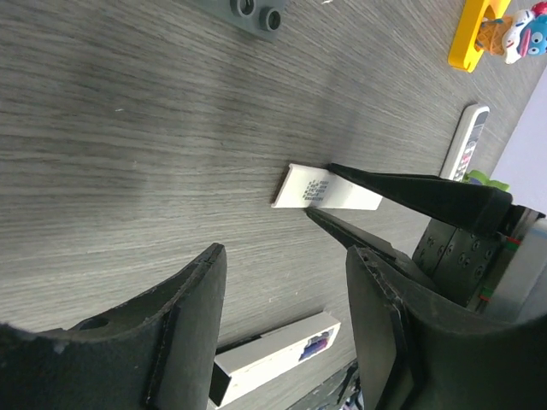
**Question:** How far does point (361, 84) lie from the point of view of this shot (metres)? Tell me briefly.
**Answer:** Depth: 0.240 metres.

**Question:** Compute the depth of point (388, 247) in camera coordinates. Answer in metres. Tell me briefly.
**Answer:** 0.216 metres or so.

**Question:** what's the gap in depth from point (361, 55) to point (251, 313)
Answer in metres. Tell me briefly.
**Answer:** Close to 0.038 metres.

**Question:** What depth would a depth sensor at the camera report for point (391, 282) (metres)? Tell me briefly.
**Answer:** Close to 0.097 metres.

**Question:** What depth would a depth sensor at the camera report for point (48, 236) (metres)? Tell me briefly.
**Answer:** Around 0.138 metres.

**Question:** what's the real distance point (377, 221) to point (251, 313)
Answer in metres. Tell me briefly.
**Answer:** Roughly 0.169 metres.

